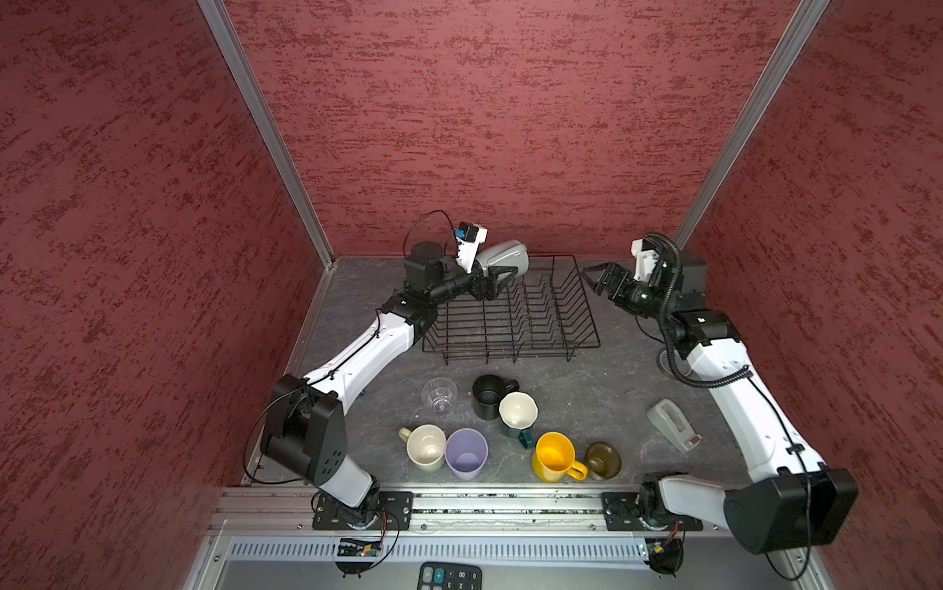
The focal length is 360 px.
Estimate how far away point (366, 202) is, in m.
1.100
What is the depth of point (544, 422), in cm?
88.4
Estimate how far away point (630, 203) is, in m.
1.110
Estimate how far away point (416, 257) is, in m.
0.612
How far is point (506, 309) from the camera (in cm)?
109.4
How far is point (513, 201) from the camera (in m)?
1.090
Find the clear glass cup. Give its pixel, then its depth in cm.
(439, 396), 91.5 cm
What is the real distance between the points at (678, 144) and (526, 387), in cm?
76.7
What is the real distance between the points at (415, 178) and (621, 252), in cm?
75.3
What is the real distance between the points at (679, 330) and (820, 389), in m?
0.436
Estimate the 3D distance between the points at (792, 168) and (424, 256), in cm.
83.2
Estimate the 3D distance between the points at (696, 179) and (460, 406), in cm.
93.3
